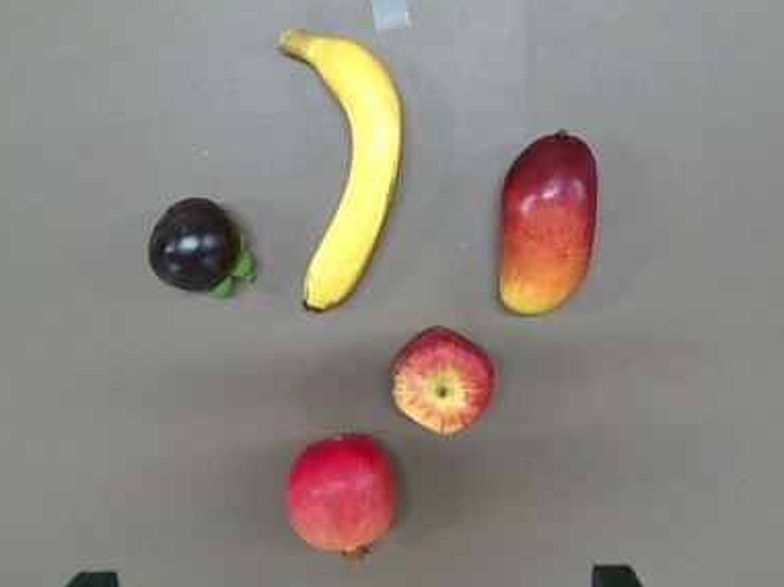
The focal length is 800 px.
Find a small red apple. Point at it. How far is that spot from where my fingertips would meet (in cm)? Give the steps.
Where the fingertips would meet: pixel (361, 586), depth ≈ 16.4 cm
Small red apple: pixel (443, 377), depth ≈ 52.1 cm
Forward = object depth - fingertip depth = 52.1 - 16.4 = 35.7 cm
Right of the fingertips ≈ 3.1 cm
Down from the fingertips ≈ -0.2 cm
Total distance = √(forward² + right² + down²) = √(35.7² + 3.1² + (-0.2)²) = 35.8 cm
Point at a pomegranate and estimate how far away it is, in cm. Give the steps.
Location: (338, 482)
Edge pixels: (340, 435), (340, 550)
Size in the image = 550 - 435 = 115 px
Actual size ≈ 7.7 cm
Depth = focal length · actual size / size in the image = 800 · 7.7 / 115 = 53.6 cm
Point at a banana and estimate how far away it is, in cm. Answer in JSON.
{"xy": [361, 85], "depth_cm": 51.8}
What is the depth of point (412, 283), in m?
0.574
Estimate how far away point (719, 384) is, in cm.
58.2
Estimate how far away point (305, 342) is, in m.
0.581
